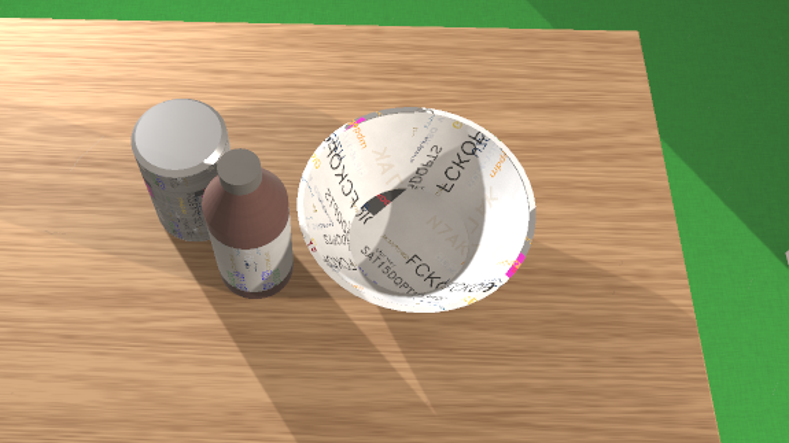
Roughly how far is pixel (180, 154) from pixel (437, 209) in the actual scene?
Approx. 23 centimeters
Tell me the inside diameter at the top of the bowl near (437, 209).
Approx. 18 centimeters
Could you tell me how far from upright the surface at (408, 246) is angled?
Approx. 90 degrees
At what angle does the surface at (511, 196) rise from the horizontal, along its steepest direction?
Approx. 59 degrees
